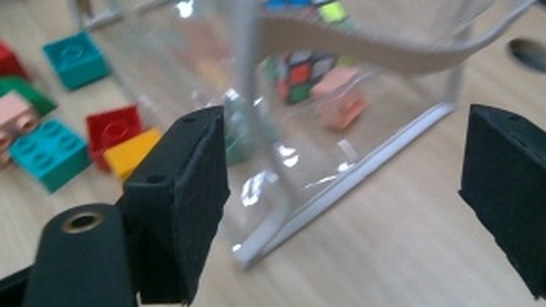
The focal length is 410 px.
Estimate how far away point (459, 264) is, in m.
0.244
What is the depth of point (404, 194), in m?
0.271
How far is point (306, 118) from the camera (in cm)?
30.4
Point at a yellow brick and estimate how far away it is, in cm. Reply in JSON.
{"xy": [126, 156], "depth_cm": 23.0}
